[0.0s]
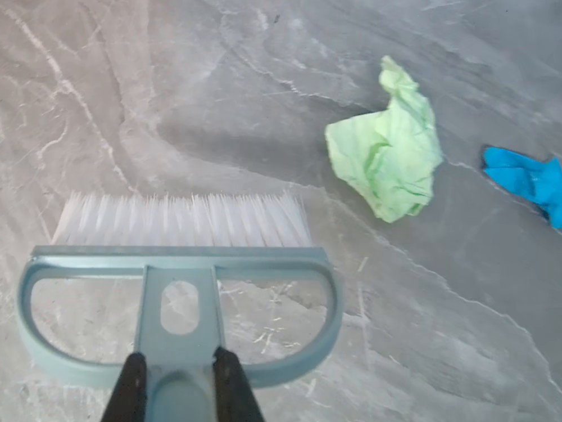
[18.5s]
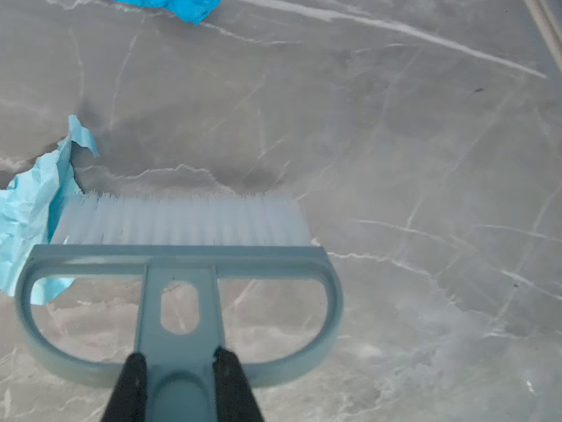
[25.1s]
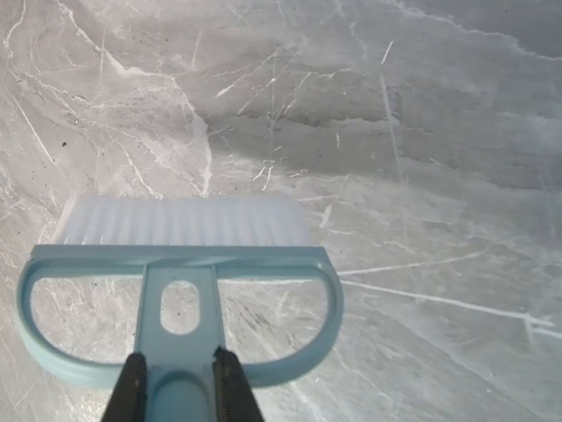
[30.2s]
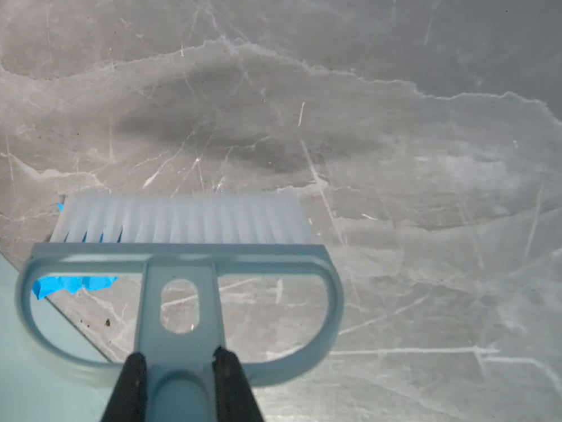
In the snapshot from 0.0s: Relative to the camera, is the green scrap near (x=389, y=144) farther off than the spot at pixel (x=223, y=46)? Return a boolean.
False
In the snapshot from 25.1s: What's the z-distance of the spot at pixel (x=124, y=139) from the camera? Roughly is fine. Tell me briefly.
I'd say 22 centimeters.
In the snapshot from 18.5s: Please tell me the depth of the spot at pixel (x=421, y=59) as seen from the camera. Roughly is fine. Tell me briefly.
The spot at pixel (x=421, y=59) sits about 21 centimeters away.
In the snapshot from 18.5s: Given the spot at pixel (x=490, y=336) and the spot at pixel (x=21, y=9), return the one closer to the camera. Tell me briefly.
The spot at pixel (x=21, y=9) is nearer.
